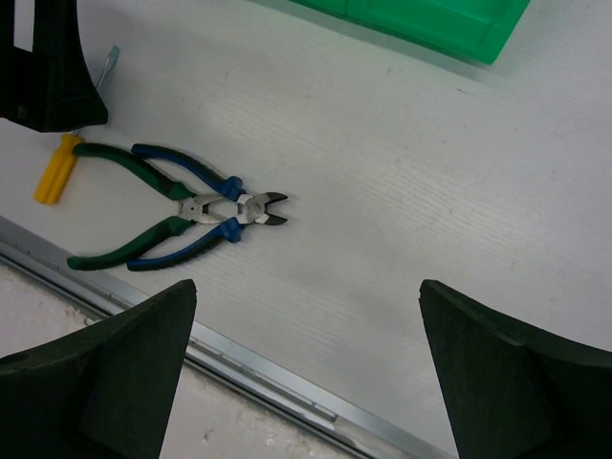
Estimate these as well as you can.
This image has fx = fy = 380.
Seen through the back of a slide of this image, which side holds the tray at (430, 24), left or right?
left
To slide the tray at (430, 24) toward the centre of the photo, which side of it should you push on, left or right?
right
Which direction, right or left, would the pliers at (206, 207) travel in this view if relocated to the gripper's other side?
right
